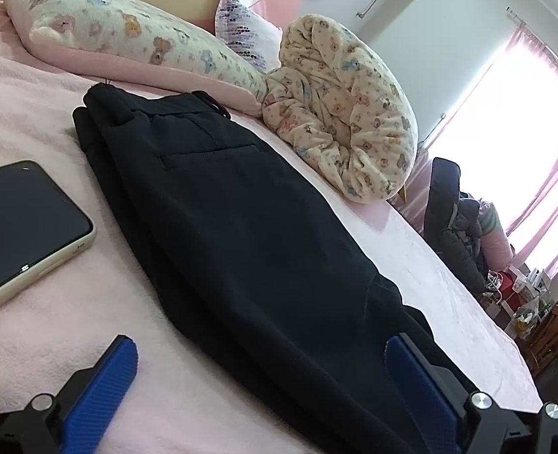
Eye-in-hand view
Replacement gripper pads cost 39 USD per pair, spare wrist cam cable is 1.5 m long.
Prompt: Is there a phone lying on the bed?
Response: Yes, a phone is lying on the bed.

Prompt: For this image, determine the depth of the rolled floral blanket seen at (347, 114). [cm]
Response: 70.1 cm.

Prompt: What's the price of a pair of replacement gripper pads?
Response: A pair of replacement gripper pads costs 39 USD.

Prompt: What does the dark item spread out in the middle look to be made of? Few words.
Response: Dark woven fabric

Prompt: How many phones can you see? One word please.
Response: One

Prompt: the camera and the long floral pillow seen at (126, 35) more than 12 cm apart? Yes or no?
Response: Yes.

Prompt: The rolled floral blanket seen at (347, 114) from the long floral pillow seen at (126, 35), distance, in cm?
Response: 54.7 cm.

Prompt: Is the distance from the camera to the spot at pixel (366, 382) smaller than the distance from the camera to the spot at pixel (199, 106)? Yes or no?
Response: Yes.

